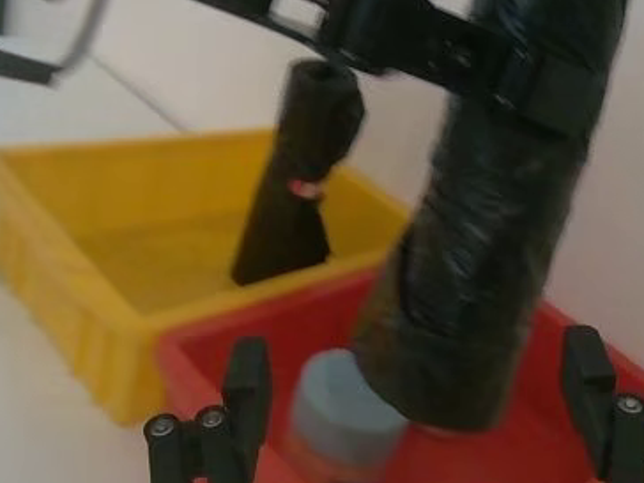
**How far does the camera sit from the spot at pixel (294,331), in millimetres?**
381 millimetres.

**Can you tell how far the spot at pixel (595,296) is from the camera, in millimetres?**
434 millimetres.

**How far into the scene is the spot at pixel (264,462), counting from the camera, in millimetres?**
277 millimetres.

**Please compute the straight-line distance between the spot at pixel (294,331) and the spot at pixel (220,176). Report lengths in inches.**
7.6 inches.

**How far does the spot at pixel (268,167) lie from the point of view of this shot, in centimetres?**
44.7 centimetres.

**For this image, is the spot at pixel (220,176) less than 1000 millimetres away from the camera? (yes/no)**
Yes.

